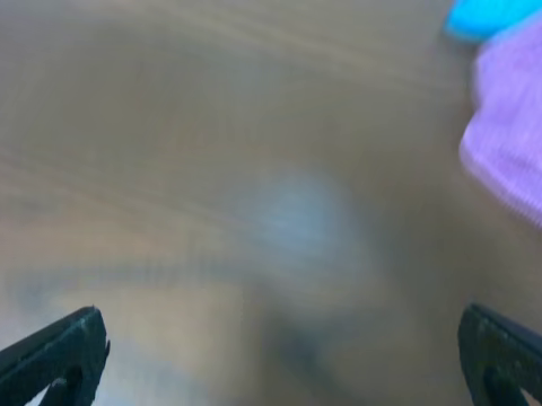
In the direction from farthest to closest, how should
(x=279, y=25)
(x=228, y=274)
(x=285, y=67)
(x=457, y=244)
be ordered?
1. (x=279, y=25)
2. (x=285, y=67)
3. (x=457, y=244)
4. (x=228, y=274)

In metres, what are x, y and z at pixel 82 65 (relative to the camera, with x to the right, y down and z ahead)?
(-0.138, -0.101, 0.270)

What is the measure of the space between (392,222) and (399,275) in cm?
3.4

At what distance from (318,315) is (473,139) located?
6.75 inches

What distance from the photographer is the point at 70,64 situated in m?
0.269

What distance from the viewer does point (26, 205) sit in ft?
0.693

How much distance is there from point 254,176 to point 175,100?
0.274 feet

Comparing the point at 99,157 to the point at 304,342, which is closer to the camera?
the point at 304,342

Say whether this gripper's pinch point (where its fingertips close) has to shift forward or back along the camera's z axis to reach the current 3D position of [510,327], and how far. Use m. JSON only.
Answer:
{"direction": "back", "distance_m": 0.018}

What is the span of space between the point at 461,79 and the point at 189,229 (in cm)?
25.1

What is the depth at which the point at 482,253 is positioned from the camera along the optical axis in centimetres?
22.0

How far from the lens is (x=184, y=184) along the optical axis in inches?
8.94

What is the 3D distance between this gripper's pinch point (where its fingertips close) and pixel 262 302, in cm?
10.2

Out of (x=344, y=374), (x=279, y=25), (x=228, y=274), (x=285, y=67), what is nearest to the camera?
(x=344, y=374)

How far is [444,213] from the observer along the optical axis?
0.232 meters

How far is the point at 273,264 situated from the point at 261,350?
0.150ft

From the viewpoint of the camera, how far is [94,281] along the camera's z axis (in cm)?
19.3

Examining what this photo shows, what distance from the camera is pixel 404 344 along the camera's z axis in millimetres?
190

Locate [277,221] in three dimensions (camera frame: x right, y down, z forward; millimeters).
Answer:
(4, 11, 219)

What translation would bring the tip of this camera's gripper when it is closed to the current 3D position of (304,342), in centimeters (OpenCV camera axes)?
(1.6, 3.7, 9.2)

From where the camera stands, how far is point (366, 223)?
22.3cm

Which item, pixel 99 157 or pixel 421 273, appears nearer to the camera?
pixel 421 273

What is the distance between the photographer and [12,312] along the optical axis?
182 millimetres

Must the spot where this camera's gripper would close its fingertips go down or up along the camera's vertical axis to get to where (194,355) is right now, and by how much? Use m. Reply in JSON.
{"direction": "down", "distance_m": 0.040}

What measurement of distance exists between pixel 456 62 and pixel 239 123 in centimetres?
19.9

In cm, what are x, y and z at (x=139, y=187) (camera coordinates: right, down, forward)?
(-8.0, -0.9, 22.3)

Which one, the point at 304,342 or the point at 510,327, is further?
the point at 304,342
